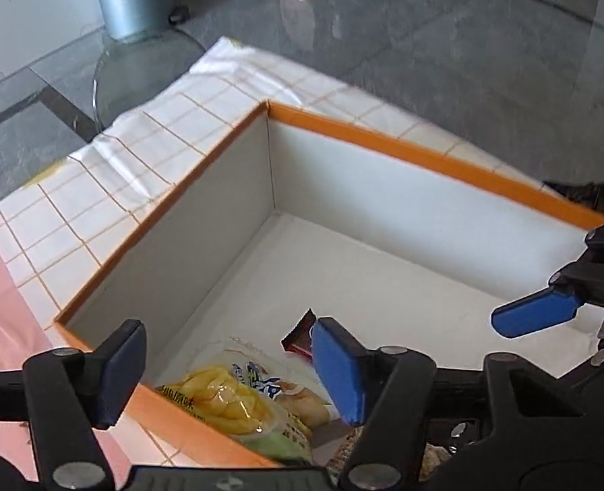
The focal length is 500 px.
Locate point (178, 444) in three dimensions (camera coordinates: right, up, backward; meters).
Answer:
(-0.070, -0.120, -0.279)

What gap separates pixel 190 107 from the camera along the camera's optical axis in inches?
20.51

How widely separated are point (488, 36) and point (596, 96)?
41.2 centimetres

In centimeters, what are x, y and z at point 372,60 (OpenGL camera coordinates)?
(21.2, 52.1, -136.0)

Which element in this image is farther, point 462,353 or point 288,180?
point 288,180

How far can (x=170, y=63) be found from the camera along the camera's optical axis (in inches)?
54.26

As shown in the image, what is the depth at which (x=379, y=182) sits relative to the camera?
1.161 ft

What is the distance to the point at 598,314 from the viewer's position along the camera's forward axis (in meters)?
0.32

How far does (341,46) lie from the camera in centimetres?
141.6

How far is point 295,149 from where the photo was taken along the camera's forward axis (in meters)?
0.37

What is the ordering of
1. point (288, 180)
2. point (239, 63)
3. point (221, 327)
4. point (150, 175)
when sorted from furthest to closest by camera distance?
1. point (239, 63)
2. point (150, 175)
3. point (288, 180)
4. point (221, 327)

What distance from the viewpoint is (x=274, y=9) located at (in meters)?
1.58

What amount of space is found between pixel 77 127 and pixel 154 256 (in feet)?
3.52

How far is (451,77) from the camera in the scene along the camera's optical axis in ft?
4.28

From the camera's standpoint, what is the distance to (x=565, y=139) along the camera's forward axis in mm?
1149

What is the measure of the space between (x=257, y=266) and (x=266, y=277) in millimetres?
13

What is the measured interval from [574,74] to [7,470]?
65.46 inches

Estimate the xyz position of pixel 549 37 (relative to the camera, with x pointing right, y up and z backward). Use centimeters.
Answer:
(88.5, 69.0, -148.7)

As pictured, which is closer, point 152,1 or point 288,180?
point 288,180

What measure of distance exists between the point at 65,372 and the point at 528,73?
154.0 cm

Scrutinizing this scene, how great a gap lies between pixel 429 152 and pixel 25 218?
361mm

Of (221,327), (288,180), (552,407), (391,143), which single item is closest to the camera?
(552,407)

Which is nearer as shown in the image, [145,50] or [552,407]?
[552,407]
